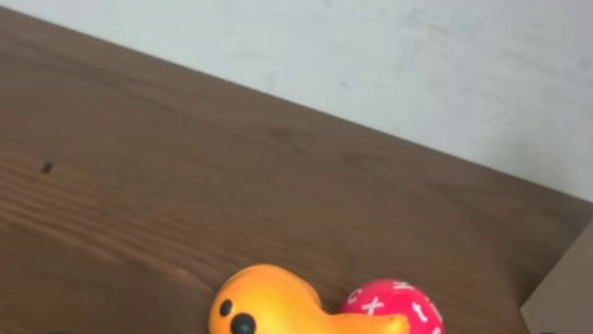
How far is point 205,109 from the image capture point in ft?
1.720

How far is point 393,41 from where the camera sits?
0.560 metres

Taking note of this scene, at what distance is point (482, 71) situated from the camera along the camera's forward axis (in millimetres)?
567

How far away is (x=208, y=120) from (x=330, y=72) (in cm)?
17.0

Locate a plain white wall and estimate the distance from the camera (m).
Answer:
(407,30), 0.552 m

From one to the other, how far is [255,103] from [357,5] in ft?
0.531

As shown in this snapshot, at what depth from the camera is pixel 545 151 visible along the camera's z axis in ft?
2.007

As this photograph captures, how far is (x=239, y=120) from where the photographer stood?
1.723ft

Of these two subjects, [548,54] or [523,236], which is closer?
[523,236]

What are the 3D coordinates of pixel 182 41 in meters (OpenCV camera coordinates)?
(-0.139, -0.152, 0.586)

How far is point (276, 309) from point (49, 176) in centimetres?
22.6

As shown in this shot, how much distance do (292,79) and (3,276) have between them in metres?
0.402

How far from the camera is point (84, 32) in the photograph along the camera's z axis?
1.948 feet

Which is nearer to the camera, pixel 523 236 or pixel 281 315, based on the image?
pixel 281 315

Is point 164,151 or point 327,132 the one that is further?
point 327,132

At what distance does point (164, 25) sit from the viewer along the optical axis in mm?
578

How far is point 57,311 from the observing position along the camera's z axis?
26.4 cm

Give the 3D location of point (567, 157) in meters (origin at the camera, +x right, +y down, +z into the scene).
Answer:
(0.349, -0.012, 0.612)
